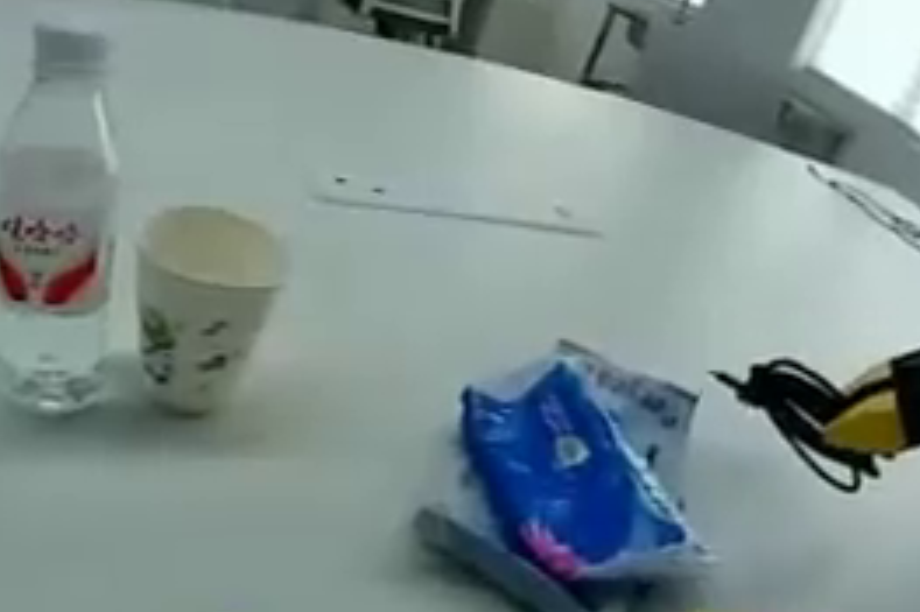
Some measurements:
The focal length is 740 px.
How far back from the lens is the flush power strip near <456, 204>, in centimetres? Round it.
65
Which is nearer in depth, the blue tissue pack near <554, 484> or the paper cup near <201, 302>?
paper cup
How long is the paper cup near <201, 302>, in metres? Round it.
0.10
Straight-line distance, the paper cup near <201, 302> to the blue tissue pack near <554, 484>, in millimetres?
184
